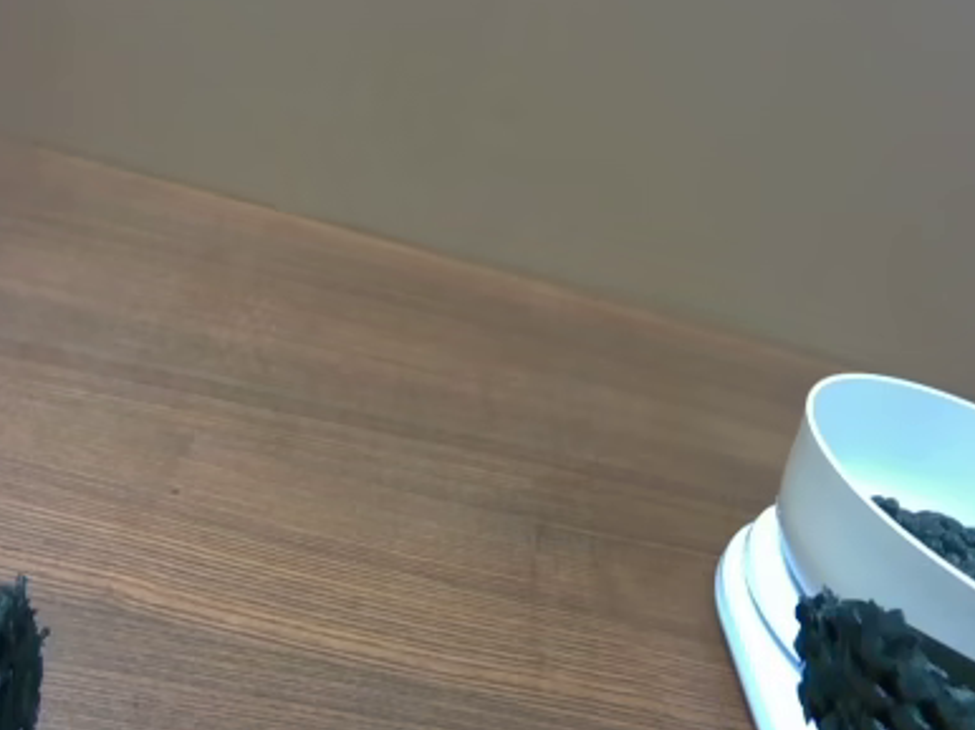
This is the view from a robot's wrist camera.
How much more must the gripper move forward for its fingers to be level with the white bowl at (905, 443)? It's 25.6 centimetres.
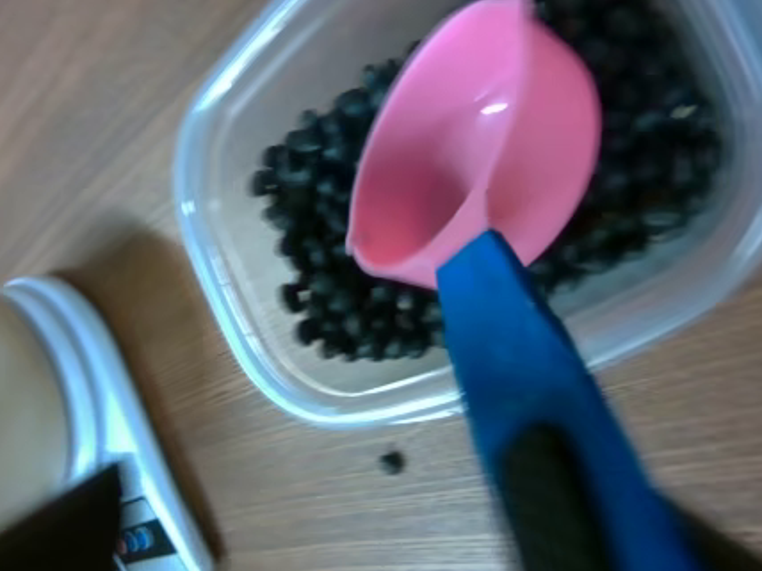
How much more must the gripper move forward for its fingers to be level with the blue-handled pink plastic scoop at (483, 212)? It's 5.1 centimetres.
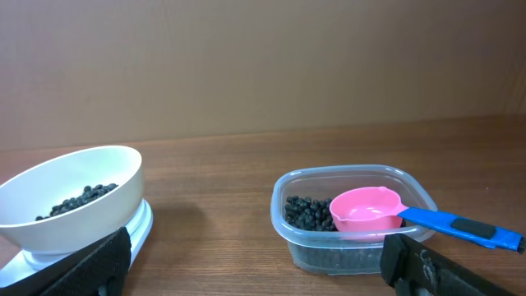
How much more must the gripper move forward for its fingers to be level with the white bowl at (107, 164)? It's 27.5 centimetres.
